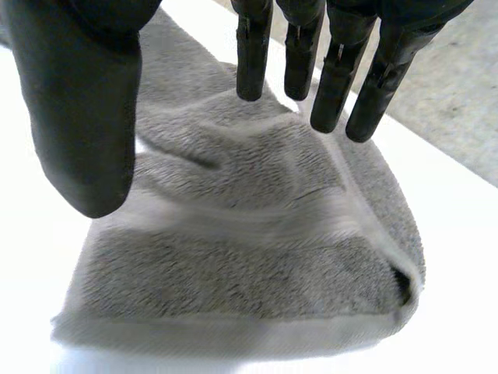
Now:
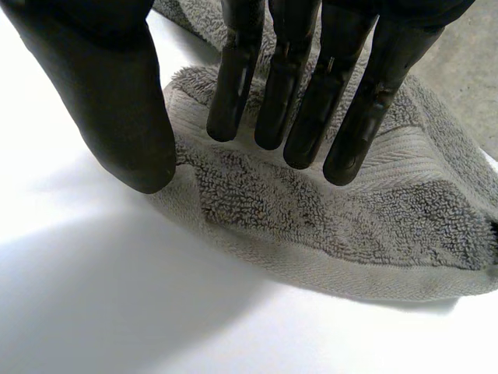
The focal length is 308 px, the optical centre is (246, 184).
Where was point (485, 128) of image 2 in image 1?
[427, 123]
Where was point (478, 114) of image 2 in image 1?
[419, 111]
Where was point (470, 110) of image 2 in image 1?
[412, 108]
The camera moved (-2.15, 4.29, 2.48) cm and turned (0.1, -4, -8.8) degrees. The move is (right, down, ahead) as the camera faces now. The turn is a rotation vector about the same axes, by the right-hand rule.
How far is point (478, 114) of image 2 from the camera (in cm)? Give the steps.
Same point in image 1: (419, 111)
Lens distortion: small
Without the rotation = (419, 111) rotated by (-0.1, 4, 8.8) degrees = (458, 139)
Parallax in y = 139 - 114 = 25 px
Pixels from centre = 139 - 184 = -45 px
Depth = (focal length * move down - pixels from centre * move ahead) / parallax = (308 * 4.29 - (-45) * 2.48) / 25 = (1321.32 - (-111.6)) / 25 = 1432.92 / 25 = 57.3 cm
